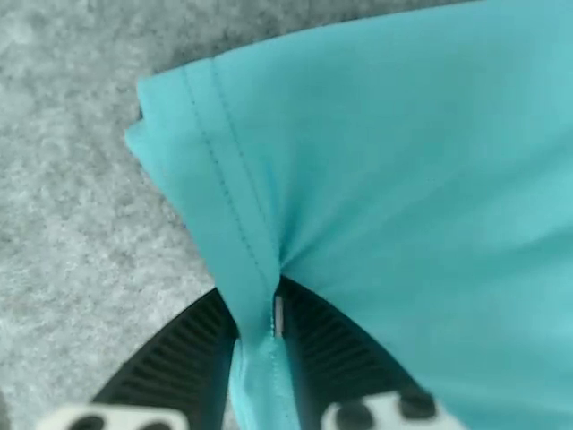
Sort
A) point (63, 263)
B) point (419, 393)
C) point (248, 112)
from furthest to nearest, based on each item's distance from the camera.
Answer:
point (63, 263) > point (248, 112) > point (419, 393)

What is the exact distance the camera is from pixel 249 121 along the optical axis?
0.100 meters

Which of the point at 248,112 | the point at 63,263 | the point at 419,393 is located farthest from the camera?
the point at 63,263

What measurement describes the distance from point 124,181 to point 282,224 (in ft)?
0.148

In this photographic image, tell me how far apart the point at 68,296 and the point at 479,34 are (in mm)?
133

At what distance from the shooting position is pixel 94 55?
0.100 m

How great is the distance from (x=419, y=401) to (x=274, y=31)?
3.42 inches

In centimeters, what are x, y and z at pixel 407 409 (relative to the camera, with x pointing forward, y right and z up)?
(7.4, 2.2, -3.5)

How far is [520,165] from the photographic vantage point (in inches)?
4.18

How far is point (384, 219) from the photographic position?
0.365ft

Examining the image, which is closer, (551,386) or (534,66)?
(534,66)

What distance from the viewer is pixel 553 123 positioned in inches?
4.02

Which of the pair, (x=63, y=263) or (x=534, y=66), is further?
(x=63, y=263)

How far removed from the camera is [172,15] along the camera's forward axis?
0.317 feet

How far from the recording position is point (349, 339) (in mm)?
98

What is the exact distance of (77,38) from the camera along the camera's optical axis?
0.098 meters

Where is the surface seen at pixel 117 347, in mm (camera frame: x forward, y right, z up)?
(130, -54, -42)

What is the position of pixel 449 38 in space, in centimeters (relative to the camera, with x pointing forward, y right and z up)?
(9.5, 3.9, 4.2)

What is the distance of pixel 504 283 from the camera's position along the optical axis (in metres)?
0.117

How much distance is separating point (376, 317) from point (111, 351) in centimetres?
8.4

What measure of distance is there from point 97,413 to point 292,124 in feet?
0.243

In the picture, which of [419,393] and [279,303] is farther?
[279,303]

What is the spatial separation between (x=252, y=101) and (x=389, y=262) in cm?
5.8
